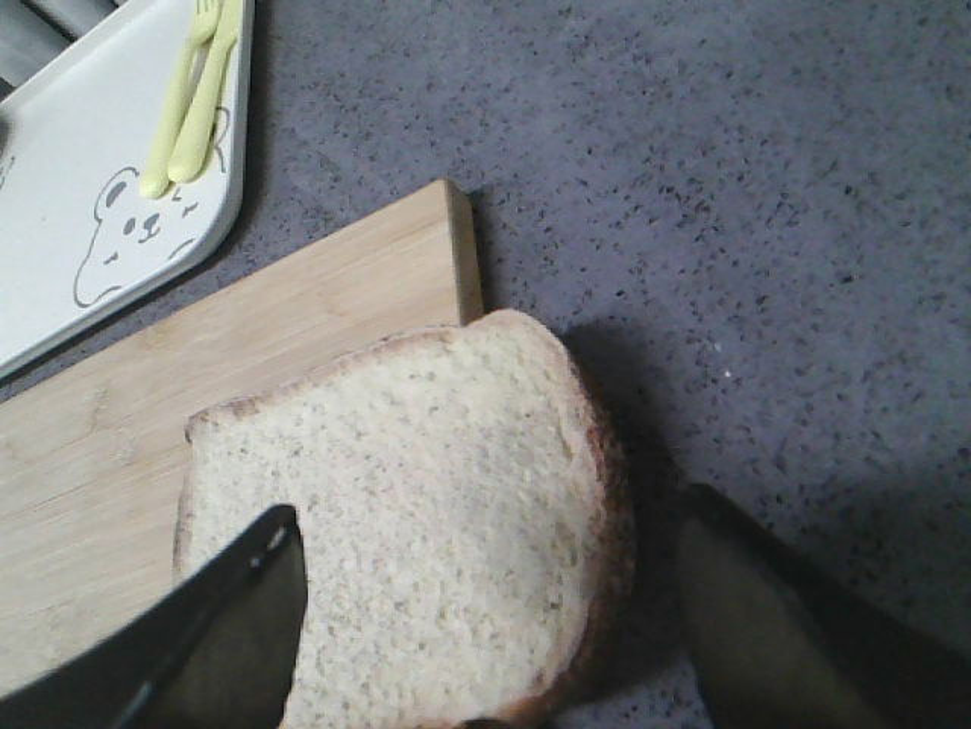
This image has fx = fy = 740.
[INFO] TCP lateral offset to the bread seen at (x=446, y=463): Left: 12 millimetres
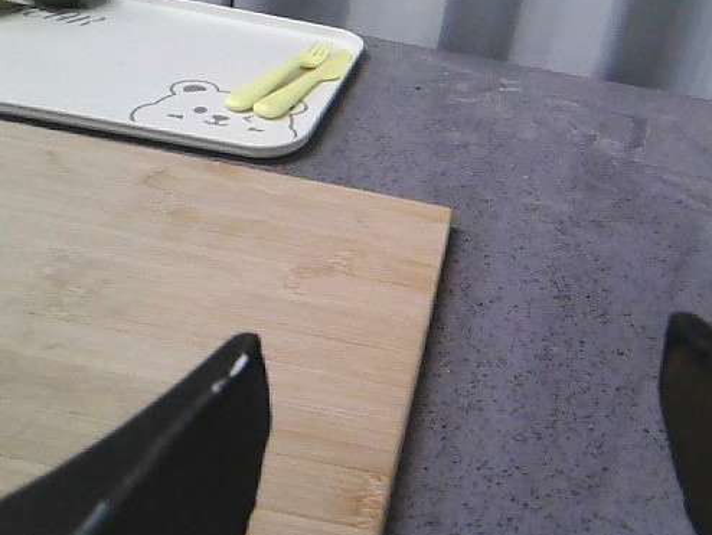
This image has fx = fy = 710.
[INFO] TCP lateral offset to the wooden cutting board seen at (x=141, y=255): Left: 161 millimetres
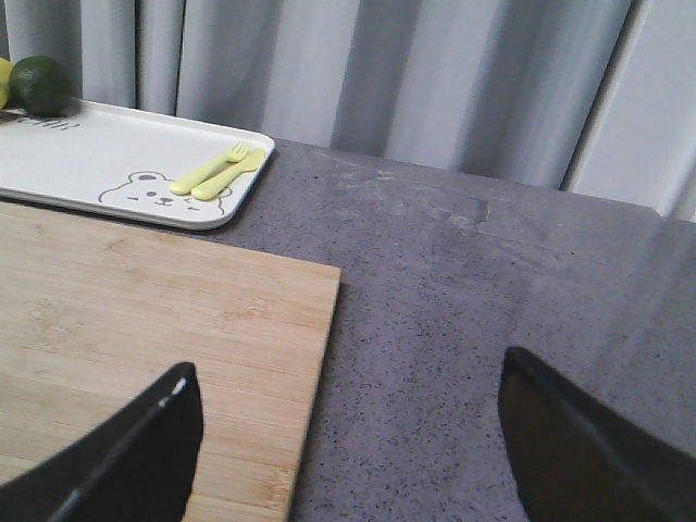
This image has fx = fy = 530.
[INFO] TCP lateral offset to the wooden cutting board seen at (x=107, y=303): Left: 161 millimetres
